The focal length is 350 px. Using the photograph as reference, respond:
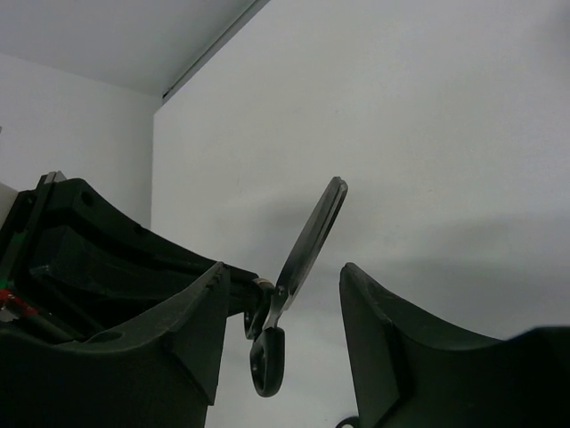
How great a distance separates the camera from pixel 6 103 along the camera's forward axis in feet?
2.194

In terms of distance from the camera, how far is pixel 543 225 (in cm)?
19.8

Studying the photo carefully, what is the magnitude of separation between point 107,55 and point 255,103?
0.435m

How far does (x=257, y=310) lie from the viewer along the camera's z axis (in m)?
0.194

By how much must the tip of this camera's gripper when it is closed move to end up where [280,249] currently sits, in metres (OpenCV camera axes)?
(-0.007, 0.012, 0.234)

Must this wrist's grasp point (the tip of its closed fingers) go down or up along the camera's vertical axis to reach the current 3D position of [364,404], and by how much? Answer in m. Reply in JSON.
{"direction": "down", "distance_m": 0.030}

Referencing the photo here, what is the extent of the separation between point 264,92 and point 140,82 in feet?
1.602

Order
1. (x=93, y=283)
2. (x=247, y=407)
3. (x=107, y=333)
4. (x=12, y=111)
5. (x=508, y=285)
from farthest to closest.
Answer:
(x=12, y=111), (x=247, y=407), (x=508, y=285), (x=93, y=283), (x=107, y=333)

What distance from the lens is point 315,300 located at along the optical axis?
33.6 centimetres

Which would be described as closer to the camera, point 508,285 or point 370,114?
point 508,285

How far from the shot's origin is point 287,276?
145 mm

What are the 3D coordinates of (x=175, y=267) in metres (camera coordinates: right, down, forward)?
(-0.061, 0.028, 0.188)

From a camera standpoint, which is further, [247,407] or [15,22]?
[15,22]

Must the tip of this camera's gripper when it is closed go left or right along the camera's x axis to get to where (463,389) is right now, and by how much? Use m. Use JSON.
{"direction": "right", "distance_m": 0.027}

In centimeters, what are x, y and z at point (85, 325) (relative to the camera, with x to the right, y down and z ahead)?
(-9.3, 5.0, 15.8)

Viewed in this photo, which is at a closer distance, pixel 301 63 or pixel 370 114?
pixel 370 114

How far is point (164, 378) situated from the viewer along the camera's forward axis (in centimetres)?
6.7

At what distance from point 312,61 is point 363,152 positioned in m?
0.129

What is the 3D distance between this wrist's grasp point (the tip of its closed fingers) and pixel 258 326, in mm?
50

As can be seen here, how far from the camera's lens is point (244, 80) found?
46.8 centimetres

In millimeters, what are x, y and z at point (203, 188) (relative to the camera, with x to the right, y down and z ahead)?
(-132, -43, 540)

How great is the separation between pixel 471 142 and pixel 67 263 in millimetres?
241

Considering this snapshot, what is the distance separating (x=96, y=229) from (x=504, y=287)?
0.229 meters

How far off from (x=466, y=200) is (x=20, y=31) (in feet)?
2.574

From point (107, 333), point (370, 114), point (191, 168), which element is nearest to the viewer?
point (107, 333)

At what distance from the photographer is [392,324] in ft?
0.268

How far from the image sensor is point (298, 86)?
0.377 m
